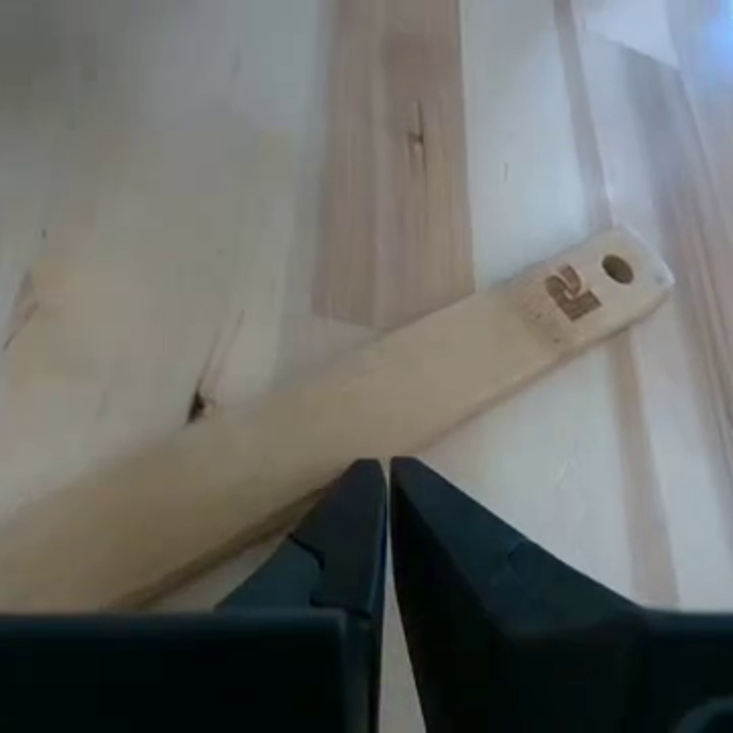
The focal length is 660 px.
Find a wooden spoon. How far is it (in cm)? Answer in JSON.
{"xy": [288, 436], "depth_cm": 11.5}
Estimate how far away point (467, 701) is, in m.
0.066
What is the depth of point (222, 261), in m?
0.130
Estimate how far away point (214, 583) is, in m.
0.104
